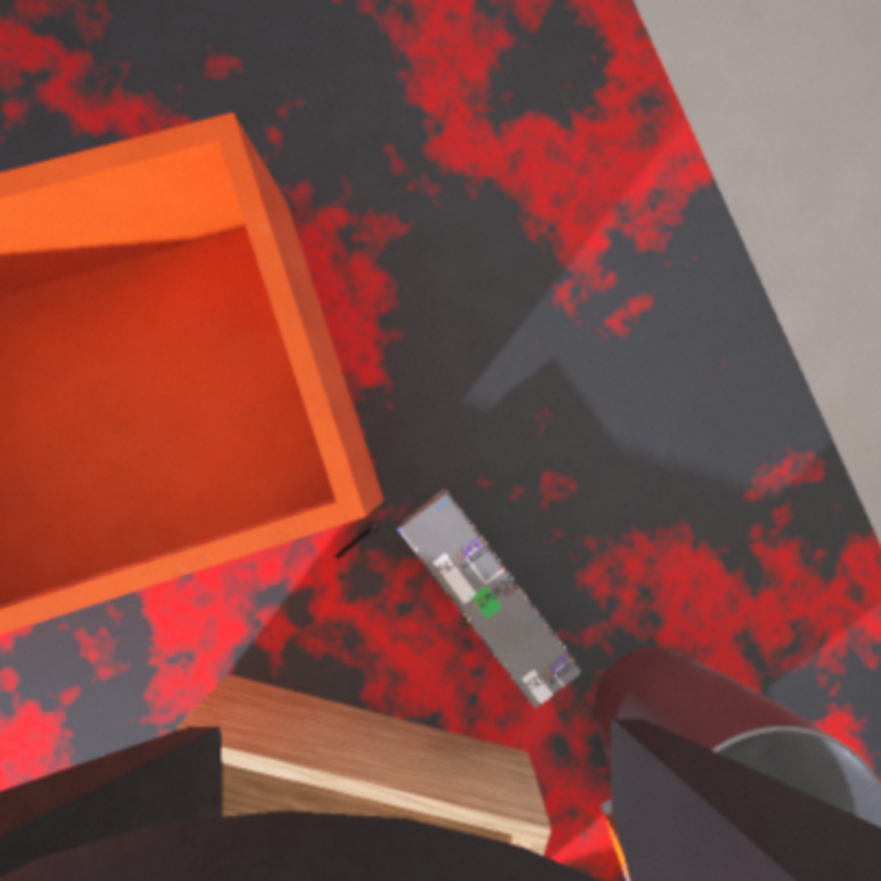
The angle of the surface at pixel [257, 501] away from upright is 90°.
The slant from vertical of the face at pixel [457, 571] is 90°.
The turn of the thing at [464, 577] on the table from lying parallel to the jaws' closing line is 54°.
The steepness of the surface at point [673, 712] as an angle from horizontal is 85°.
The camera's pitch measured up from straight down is 1°.
